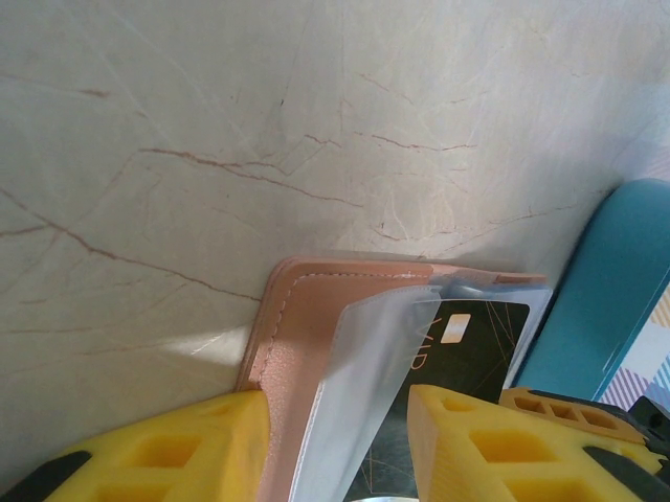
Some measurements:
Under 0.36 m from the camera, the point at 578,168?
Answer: yep
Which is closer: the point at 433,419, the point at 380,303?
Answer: point at 433,419
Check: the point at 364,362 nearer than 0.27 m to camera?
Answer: yep
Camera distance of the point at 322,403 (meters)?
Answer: 0.109
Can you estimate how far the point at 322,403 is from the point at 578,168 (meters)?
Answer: 0.158
